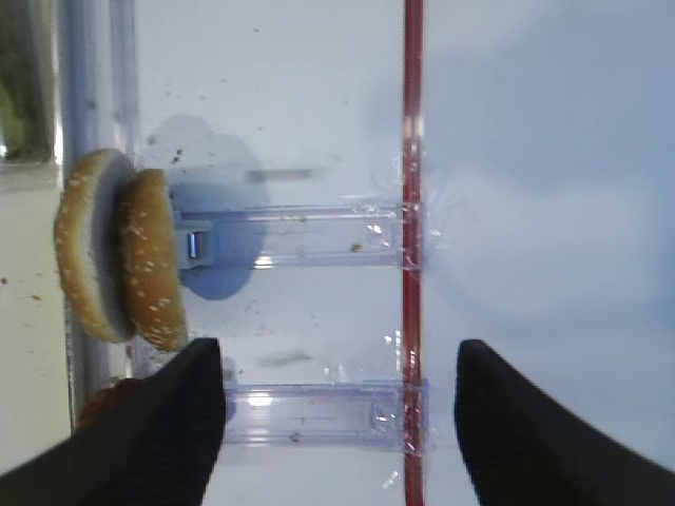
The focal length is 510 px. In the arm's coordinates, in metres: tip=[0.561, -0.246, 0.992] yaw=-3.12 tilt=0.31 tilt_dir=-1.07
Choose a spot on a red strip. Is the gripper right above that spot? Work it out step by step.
Red strip: pixel (411, 440)
Where the gripper would land: (383, 263)
Gap right in the picture ≈ 0.019 m
Gap up in the picture ≈ -0.105 m
Picture right, in the arm's axes = (cos(yaw), sin(yaw)) = (cos(-3.12), sin(-3.12)) = (-1.000, -0.022)
Picture up, in the arm's axes = (-sin(yaw), cos(yaw)) = (0.022, -1.000)
Move = gap right * picture right + gap up * picture up = 0.019 * (-1.000, -0.022) + (-0.105) * (0.022, -1.000) = (-0.021, 0.105) m
Target = tip + move = (0.561, -0.246) + (-0.021, 0.105) = (0.540, -0.141) m
Length of the move = sqrt((-0.021)^2 + 0.105^2) = 0.107 m
Lined up (within 0.02 m)? 0.107 >= 0.02, so no
